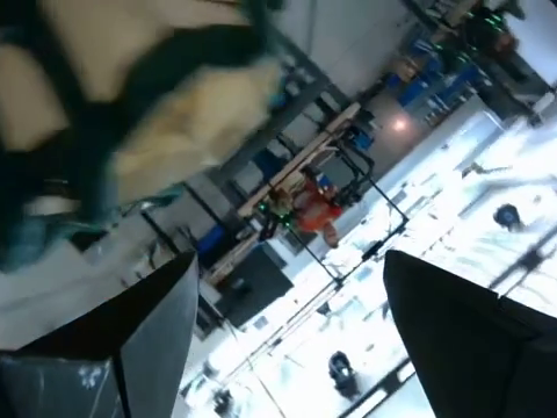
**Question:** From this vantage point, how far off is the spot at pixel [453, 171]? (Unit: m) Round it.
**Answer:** About 4.18m

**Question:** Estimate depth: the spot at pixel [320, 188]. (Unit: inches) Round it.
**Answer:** About 129in

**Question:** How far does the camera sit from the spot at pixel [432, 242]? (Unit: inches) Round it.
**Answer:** About 162in

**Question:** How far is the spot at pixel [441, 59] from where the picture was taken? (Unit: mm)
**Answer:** About 3839mm

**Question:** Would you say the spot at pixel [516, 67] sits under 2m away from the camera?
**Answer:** Nope

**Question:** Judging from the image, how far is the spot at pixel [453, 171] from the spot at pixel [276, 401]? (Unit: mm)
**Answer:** About 3100mm

